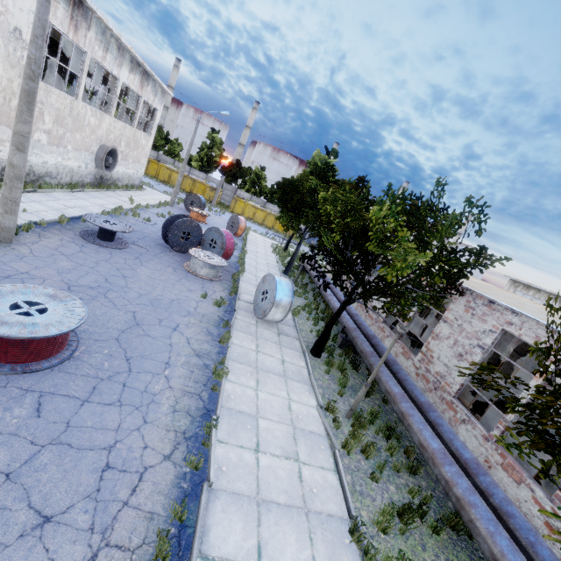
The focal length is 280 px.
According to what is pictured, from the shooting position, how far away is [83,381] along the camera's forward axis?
5941 millimetres

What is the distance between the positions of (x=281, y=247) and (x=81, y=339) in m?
26.6

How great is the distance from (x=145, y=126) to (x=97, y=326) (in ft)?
93.0

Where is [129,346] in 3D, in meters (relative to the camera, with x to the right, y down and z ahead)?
(-4.03, 1.77, 7.48)

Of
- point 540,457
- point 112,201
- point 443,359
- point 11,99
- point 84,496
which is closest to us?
point 84,496

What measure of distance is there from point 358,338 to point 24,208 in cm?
1615

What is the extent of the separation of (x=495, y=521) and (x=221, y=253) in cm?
1502

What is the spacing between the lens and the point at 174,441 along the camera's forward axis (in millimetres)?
5582

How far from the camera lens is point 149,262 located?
13.2m

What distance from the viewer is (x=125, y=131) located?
23.4 m

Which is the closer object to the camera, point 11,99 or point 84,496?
point 84,496

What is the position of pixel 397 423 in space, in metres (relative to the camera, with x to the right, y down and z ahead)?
(3.64, 4.46, 8.73)

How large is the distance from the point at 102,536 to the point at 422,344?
1522 cm

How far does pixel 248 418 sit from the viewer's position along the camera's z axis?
694 centimetres

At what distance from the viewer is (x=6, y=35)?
37.7ft

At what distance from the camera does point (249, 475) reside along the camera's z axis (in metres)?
5.59

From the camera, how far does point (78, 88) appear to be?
1655 centimetres

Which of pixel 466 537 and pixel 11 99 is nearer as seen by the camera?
pixel 466 537

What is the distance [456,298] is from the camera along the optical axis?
39.9ft

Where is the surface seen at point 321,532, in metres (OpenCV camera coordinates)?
(0.75, 4.64, 5.16)

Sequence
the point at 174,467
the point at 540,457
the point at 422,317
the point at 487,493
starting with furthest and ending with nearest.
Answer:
the point at 422,317 > the point at 540,457 > the point at 487,493 > the point at 174,467

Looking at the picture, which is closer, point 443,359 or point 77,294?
point 77,294

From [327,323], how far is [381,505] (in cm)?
599
